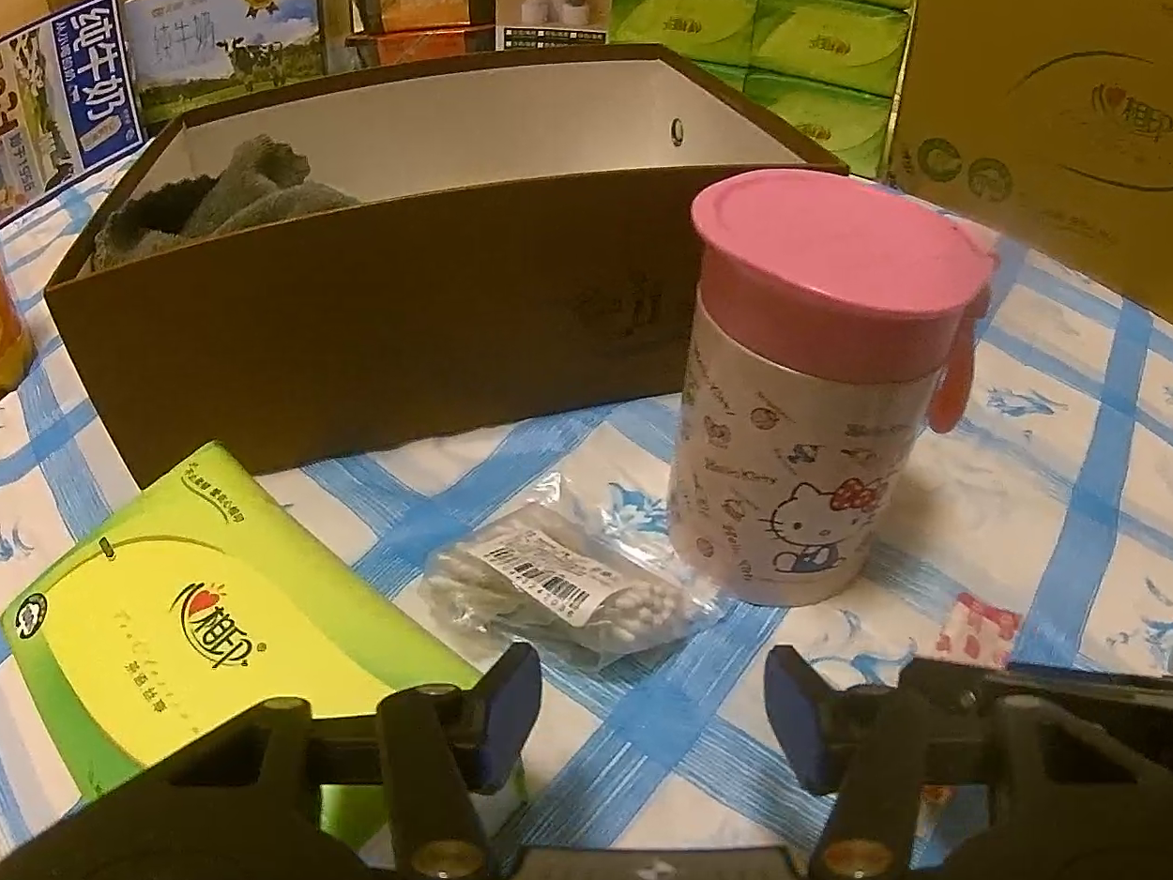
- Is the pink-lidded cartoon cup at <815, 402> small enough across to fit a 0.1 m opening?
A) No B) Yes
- B
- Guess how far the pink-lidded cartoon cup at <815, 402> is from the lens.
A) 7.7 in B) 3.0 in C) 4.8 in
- A
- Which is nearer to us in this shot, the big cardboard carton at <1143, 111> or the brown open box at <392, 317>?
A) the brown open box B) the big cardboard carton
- A
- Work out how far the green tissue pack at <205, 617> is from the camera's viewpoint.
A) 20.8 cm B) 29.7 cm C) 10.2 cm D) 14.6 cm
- D
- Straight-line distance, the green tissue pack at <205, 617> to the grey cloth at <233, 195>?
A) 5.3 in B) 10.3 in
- B
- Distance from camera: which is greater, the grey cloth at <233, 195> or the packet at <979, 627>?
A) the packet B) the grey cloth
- B
